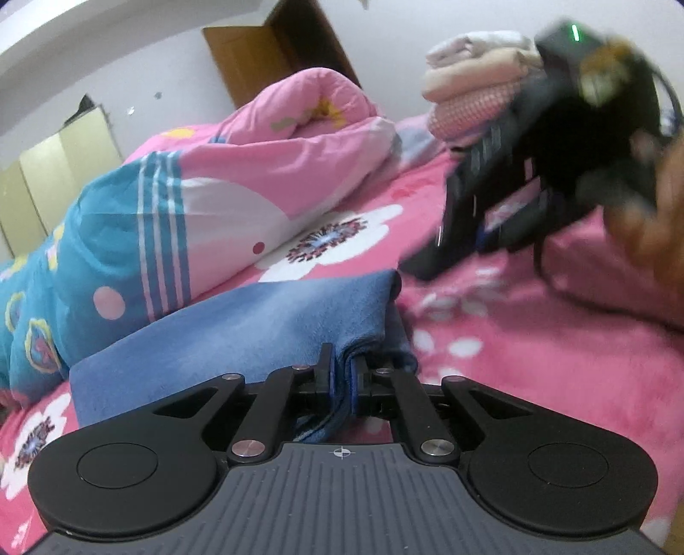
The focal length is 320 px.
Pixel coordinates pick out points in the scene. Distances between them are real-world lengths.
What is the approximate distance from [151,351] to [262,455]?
18.7 cm

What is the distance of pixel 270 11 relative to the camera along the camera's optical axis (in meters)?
2.094

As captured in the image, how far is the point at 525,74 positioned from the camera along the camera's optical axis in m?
0.368

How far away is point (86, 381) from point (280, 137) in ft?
2.021

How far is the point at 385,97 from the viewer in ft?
6.265

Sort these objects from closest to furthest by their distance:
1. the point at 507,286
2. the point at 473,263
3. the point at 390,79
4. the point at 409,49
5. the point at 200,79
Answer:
the point at 507,286, the point at 473,263, the point at 409,49, the point at 390,79, the point at 200,79

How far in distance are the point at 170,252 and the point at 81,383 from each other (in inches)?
11.13

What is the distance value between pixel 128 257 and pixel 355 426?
0.423m

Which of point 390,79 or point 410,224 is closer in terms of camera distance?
point 410,224

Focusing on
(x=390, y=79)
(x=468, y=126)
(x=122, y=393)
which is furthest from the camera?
(x=390, y=79)

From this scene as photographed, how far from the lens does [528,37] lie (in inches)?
16.35

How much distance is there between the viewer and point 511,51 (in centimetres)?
35.1

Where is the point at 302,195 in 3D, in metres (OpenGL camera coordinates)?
(-0.065, 0.138, -0.499)

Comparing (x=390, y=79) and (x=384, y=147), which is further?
(x=390, y=79)

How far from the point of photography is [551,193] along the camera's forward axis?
0.435 ft

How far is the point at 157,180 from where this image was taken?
1.326 feet

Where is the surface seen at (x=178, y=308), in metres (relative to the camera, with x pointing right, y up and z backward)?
(-0.260, -0.042, -0.459)

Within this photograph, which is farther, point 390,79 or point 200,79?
point 200,79

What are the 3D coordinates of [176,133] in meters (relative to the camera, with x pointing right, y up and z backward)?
(-0.448, 0.402, -0.715)

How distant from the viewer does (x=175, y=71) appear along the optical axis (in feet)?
6.335

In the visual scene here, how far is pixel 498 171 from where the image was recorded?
119mm

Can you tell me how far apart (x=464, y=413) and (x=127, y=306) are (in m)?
0.496

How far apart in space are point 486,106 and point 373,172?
0.867 feet
